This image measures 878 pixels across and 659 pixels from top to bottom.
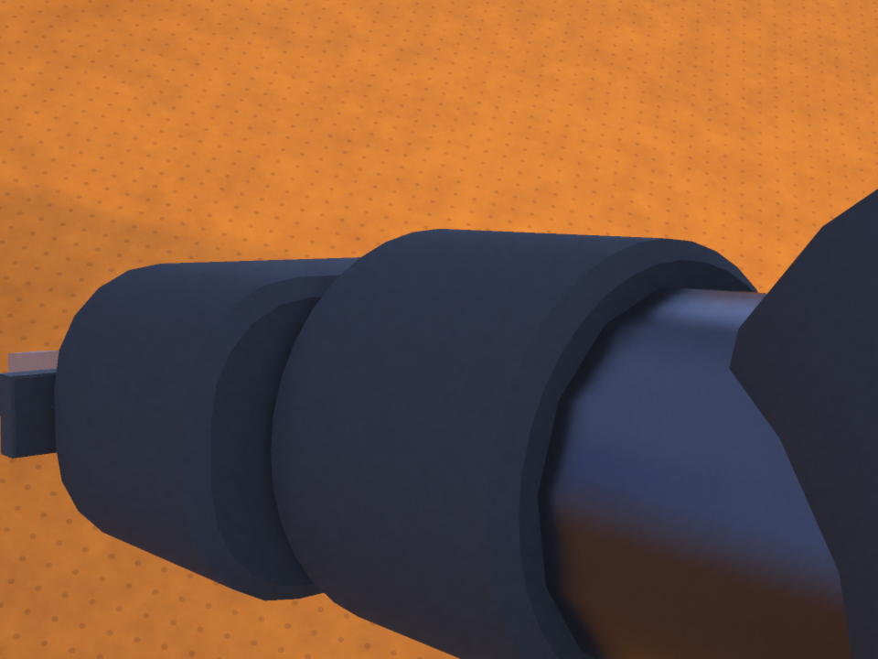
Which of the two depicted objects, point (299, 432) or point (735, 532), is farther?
point (299, 432)

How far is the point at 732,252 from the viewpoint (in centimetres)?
182.8

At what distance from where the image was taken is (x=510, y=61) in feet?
6.702

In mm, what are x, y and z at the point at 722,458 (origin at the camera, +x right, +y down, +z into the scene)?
(33, 15, 151)

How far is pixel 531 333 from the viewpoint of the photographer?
0.173 m

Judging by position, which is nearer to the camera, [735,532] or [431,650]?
[735,532]

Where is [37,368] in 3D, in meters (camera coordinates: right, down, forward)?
(-0.084, 0.008, 0.269)

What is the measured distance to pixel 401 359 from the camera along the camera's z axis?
18.8cm

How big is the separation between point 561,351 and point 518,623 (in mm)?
37

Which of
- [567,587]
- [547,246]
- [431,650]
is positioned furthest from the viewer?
[431,650]

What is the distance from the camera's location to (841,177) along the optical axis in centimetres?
199.8

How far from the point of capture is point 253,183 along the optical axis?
1.740 m

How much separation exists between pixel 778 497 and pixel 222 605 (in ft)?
3.993

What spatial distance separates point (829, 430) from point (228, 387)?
0.328ft

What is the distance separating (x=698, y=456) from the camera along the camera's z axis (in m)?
0.154

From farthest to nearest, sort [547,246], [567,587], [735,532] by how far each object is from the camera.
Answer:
[547,246] → [567,587] → [735,532]

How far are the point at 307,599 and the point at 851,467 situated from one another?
123.5 centimetres

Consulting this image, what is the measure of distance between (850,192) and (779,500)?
193.6 centimetres

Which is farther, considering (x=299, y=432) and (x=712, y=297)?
(x=299, y=432)

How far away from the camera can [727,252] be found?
182.6 centimetres

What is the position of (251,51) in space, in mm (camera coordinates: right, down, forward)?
(-281, -417, 1936)

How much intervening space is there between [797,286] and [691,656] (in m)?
0.048

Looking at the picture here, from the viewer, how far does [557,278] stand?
180mm
